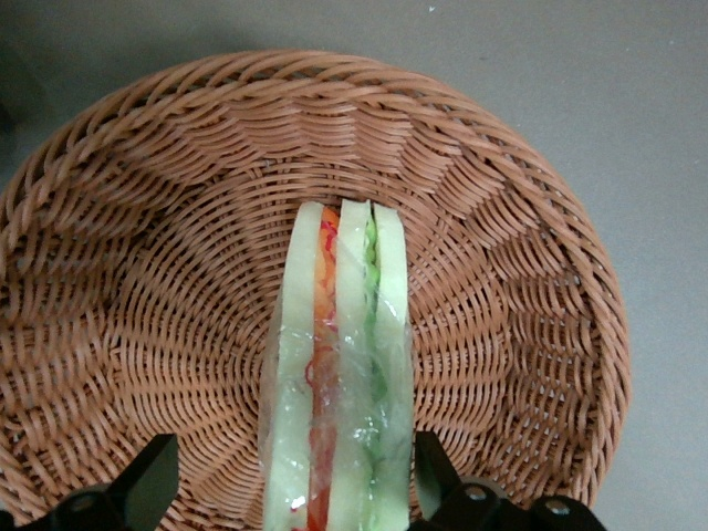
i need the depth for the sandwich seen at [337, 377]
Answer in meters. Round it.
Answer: 0.15 meters
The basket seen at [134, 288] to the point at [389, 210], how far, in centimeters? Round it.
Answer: 14 centimeters
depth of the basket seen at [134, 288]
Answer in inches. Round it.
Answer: 9 inches
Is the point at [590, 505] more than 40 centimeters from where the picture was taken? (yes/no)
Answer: no
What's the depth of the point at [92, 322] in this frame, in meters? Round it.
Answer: 0.22 meters
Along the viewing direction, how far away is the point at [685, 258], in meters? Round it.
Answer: 0.23 meters
